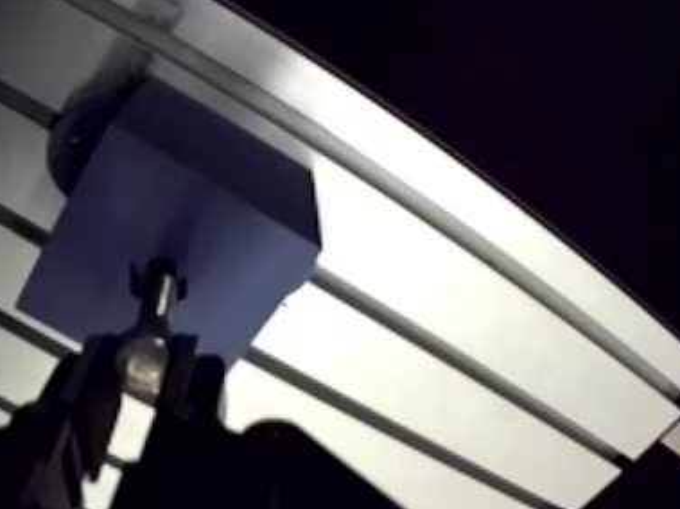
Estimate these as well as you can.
Pixel <149, 165> vs pixel <234, 65>, which is nearer the lens?
pixel <149, 165>
Less than 10 cm from the camera: is that where pixel <413, 312> is?
No
Compute the depth of pixel <523, 208> in camera coordinates. I need it in centimetres. Digits only.
28.7
Next: pixel <514, 201> or pixel <139, 267>, which is closer to the camera?
pixel <139, 267>
Distance of pixel <183, 289> from the lens, in centimetres? Digits only.
21.0
Could you work out the distance between pixel <413, 312> and pixel <523, 208>, in centimetres? Digits only.
6.6
How far does pixel <514, 201> sit from pixel <183, 289>, in centimetres? Digits only.
14.8
